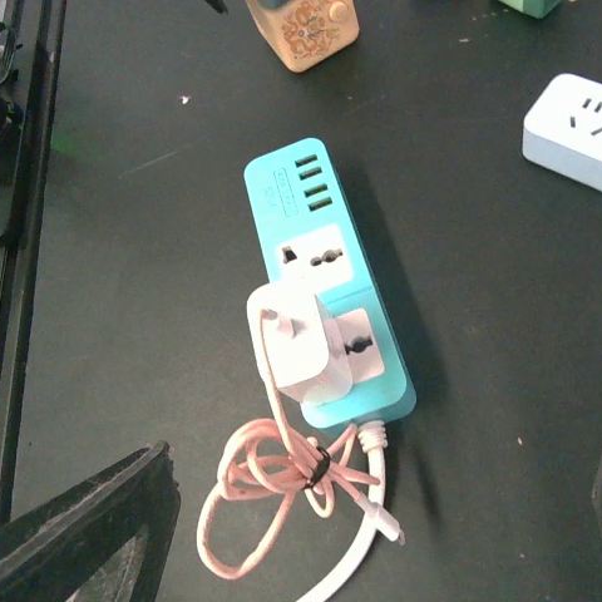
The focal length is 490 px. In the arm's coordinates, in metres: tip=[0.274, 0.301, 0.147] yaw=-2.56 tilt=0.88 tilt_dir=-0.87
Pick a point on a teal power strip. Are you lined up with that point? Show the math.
Teal power strip: pixel (300, 212)
Where the gripper would land if it went straight down: (430, 499)
Error right in the picture ≈ -0.060 m
Error up in the picture ≈ 0.140 m
Picture right, in the arm's axes = (cos(yaw), sin(yaw)) = (cos(-2.56), sin(-2.56)) = (-0.836, -0.549)
Picture up, in the arm's axes = (-sin(yaw), cos(yaw)) = (0.549, -0.836)
Move = error right × picture right + error up × picture up = -0.060 × (-0.836, -0.549) + 0.140 × (0.549, -0.836) = (0.127, -0.084) m
Target = tip + move = (0.274, 0.301) + (0.127, -0.084) = (0.401, 0.217) m
Distance to move = √(0.127² + (-0.084)²) = 0.152 m
Lined up (within 0.02 m)? 0.152 ≥ 0.02, so no
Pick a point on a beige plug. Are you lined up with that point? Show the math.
Beige plug: pixel (306, 30)
Where the gripper would land if it went straight down: (430, 499)
Error right in the picture ≈ -0.065 m
Error up in the picture ≈ 0.281 m
Picture right, in the arm's axes = (cos(yaw), sin(yaw)) = (cos(-2.56), sin(-2.56)) = (-0.836, -0.549)
Picture up, in the arm's axes = (-sin(yaw), cos(yaw)) = (0.549, -0.836)
Move = error right × picture right + error up × picture up = -0.065 × (-0.836, -0.549) + 0.281 × (0.549, -0.836) = (0.209, -0.199) m
Target = tip + move = (0.274, 0.301) + (0.209, -0.199) = (0.483, 0.102) m
Distance to move = √(0.209² + (-0.199)²) = 0.289 m
Lined up (within 0.02 m)? 0.289 ≥ 0.02, so no
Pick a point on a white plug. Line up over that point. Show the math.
White plug: pixel (304, 341)
Where the gripper would land if it went straight down: (430, 499)
Error right in the picture ≈ -0.040 m
Error up in the picture ≈ 0.052 m
Picture right, in the arm's axes = (cos(yaw), sin(yaw)) = (cos(-2.56), sin(-2.56)) = (-0.836, -0.549)
Picture up, in the arm's axes = (-sin(yaw), cos(yaw)) = (0.549, -0.836)
Move = error right × picture right + error up × picture up = -0.040 × (-0.836, -0.549) + 0.052 × (0.549, -0.836) = (0.062, -0.022) m
Target = tip + move = (0.274, 0.301) + (0.062, -0.022) = (0.336, 0.279) m
Distance to move = √(0.062² + (-0.022)²) = 0.066 m
Lined up before the move (within 0.02 m)? 0.066 ≥ 0.02, so no
